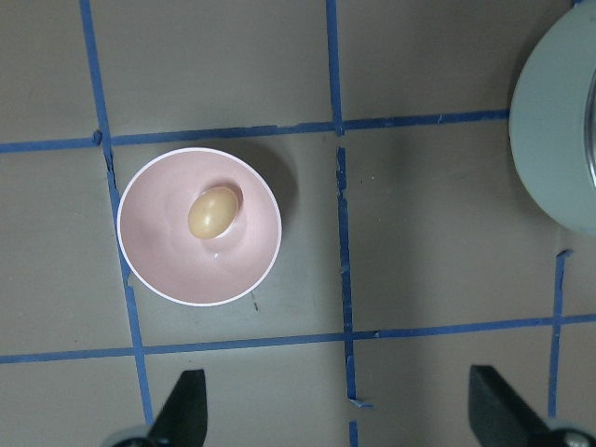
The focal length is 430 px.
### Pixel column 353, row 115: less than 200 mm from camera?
no

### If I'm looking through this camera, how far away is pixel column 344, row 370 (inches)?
Maybe 19.8 in.

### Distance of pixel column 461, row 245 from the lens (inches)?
Depth: 18.7 in.

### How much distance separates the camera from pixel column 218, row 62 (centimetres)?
Depth: 43.0 cm.

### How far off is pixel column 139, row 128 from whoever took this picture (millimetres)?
Estimated at 443 mm.

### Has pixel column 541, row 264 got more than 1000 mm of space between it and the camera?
no

